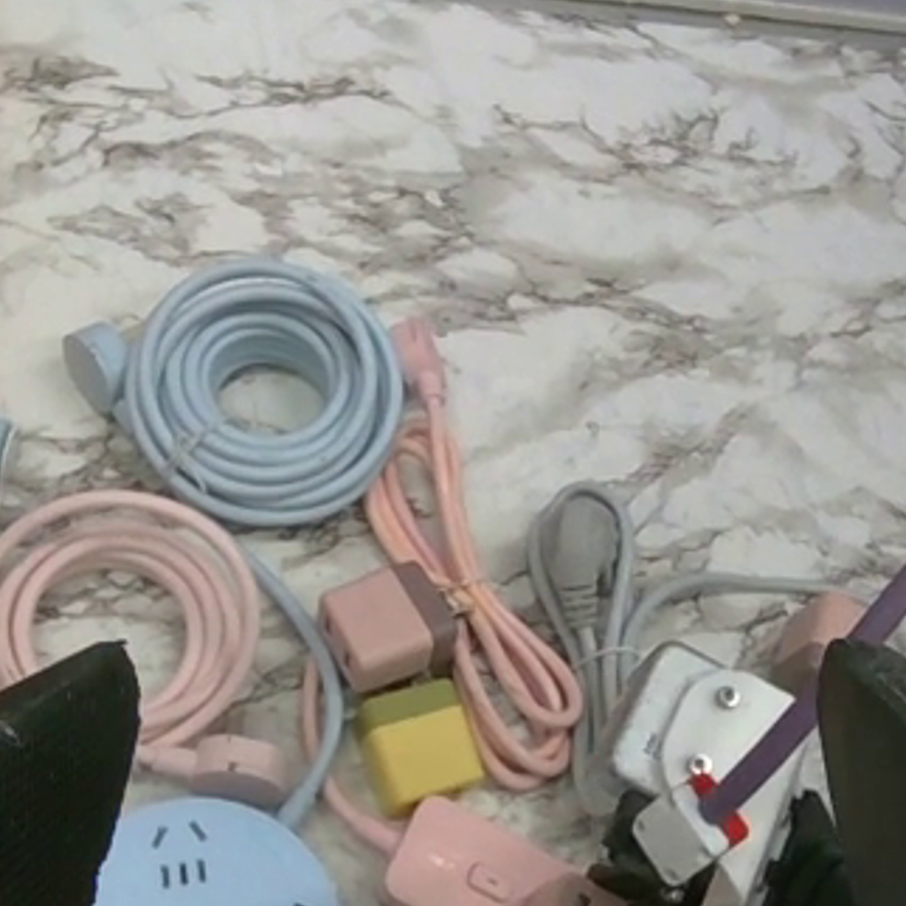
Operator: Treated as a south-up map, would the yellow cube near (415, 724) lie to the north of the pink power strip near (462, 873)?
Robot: no
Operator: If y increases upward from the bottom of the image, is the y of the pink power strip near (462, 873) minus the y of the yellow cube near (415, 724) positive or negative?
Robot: negative
